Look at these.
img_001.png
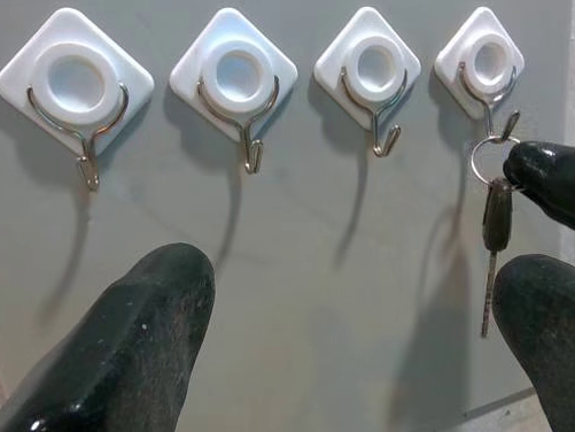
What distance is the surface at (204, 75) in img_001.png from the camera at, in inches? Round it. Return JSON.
{"estimate_in": 7}
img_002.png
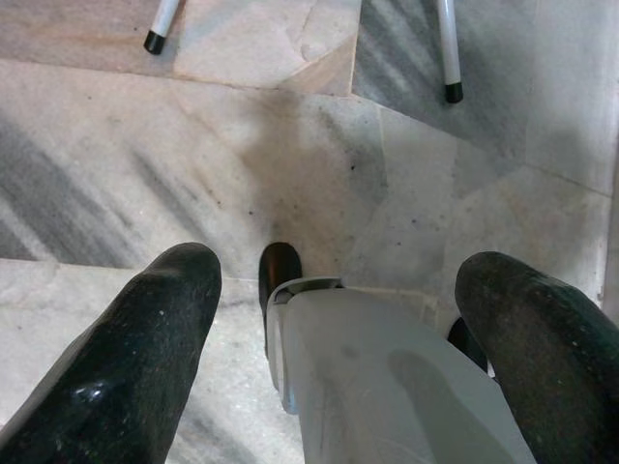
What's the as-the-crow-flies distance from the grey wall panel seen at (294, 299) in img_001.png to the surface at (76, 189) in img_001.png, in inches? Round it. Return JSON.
{"estimate_in": 4}
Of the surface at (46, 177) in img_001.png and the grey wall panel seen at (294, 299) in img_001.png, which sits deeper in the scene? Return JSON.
{"estimate": "grey wall panel seen at (294, 299) in img_001.png"}
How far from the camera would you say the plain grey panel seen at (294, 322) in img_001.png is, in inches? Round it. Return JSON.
{"estimate_in": 9}
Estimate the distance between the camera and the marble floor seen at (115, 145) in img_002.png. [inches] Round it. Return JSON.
{"estimate_in": 24}
